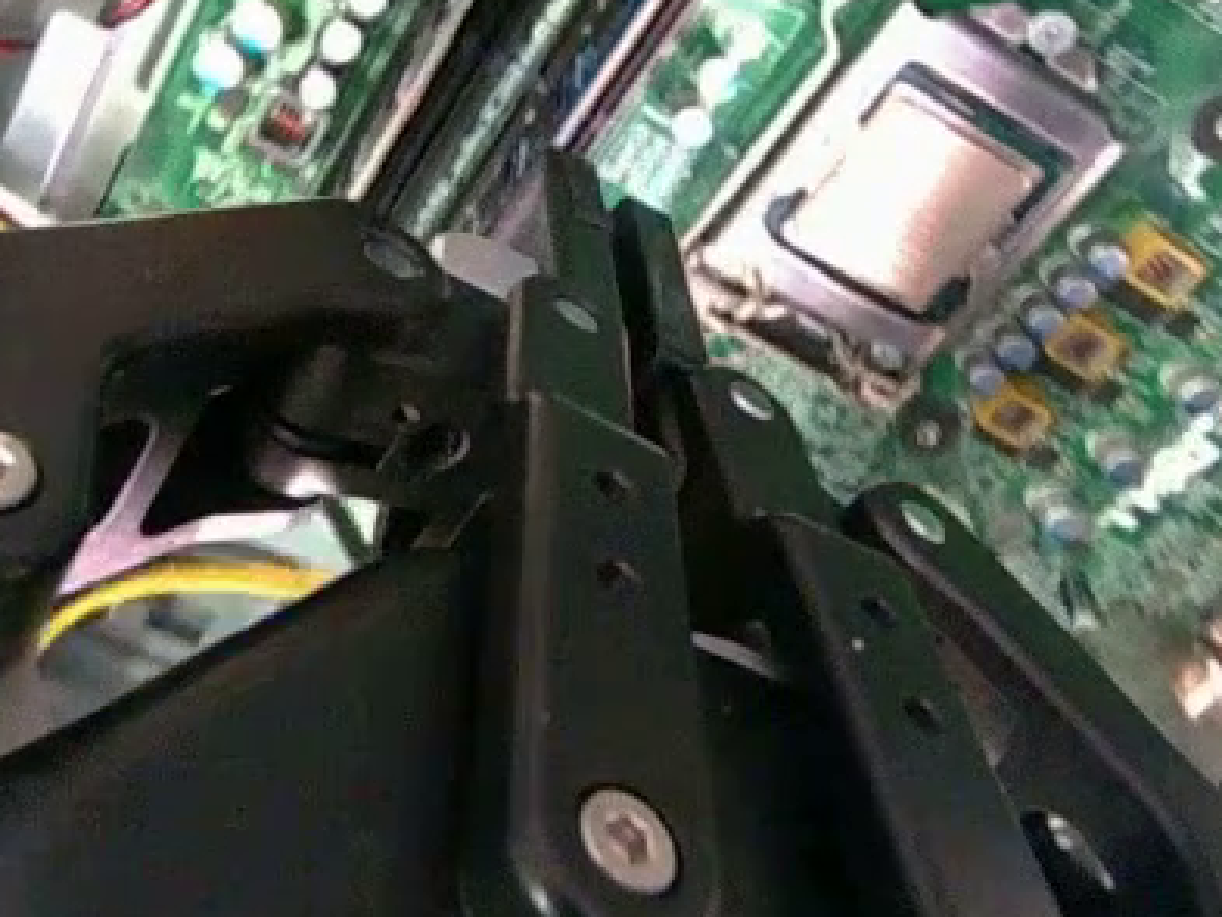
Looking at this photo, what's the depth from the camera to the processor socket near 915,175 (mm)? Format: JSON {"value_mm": 202}
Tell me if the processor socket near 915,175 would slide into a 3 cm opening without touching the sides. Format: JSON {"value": false}
